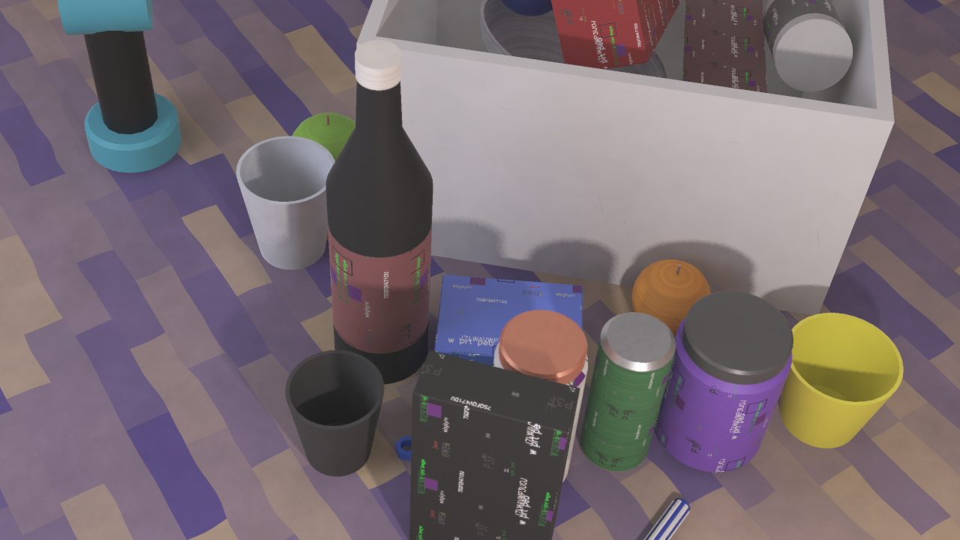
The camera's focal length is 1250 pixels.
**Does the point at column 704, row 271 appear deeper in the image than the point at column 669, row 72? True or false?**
False.

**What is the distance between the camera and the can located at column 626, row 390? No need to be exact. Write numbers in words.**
Eighty-seven centimetres.

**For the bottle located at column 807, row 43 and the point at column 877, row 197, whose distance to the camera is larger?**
The point at column 877, row 197.

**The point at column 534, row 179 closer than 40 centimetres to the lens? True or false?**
False.

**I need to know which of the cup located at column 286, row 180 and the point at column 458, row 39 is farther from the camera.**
The point at column 458, row 39.

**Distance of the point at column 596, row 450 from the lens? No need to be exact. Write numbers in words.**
Ninety-four centimetres.

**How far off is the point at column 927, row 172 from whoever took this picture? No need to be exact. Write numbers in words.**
One hundred twenty centimetres.

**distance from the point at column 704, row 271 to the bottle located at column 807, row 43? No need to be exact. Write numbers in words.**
Twenty centimetres.

